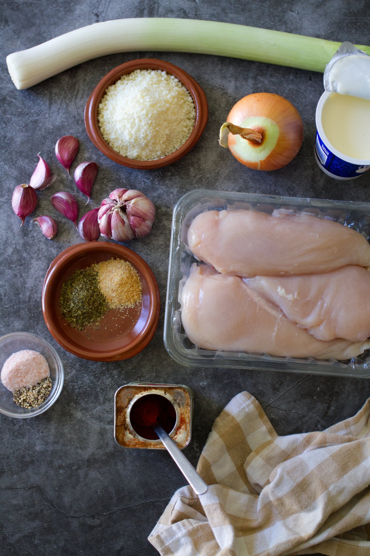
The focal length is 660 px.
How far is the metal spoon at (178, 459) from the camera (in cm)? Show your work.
Edges: (155, 425), (204, 493)
Physical span across the line of sight ≈ 8.0 cm
Span in pixels = √((204 - 155)² + (493 - 425)²) = 84 px
Depth = focal length · physical span / span in pixels = 660 · 8.0 / 84 = 62.9 cm
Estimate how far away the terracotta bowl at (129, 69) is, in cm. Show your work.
Edges: (84, 115), (208, 115)
Physical span across the line of sight ≈ 12.6 cm
Span in pixels = 208 - 84 = 124 px
Depth = focal length · physical span / span in pixels = 660 · 12.6 / 124 = 67.1 cm
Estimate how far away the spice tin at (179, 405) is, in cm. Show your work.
Edges: (114, 415), (192, 415)
Physical span across the line of sight ≈ 7.9 cm
Span in pixels = 192 - 114 = 78 px
Depth = focal length · physical span / span in pixels = 660 · 7.9 / 78 = 66.8 cm
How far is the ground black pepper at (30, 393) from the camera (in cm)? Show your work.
Edges: (13, 400), (52, 385)
Physical span across the line of sight ≈ 4.3 cm
Span in pixels = √((52 - 13)² + (400 - 385)²) = 42 px
Depth = focal length · physical span / span in pixels = 660 · 4.3 / 42 = 67.6 cm
